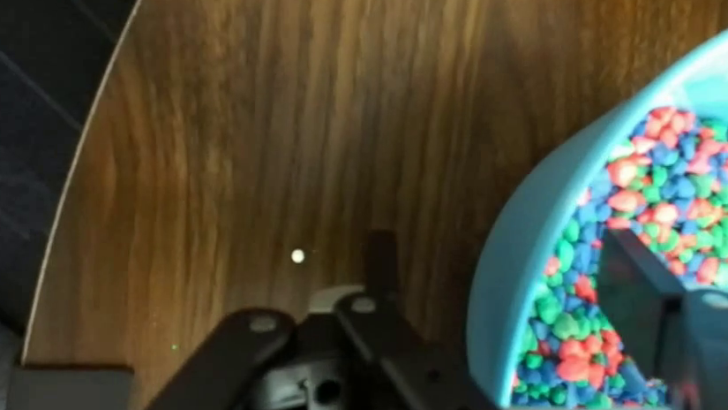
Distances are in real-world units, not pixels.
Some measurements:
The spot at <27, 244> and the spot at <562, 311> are 112 centimetres apart.
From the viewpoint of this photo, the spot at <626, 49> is 20 centimetres away.
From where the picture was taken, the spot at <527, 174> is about 19 centimetres away.
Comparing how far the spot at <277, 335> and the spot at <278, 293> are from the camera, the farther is the spot at <278, 293>.
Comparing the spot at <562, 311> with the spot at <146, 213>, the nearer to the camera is the spot at <146, 213>.
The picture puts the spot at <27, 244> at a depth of 111 centimetres.
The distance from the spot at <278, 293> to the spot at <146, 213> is 4 centimetres.
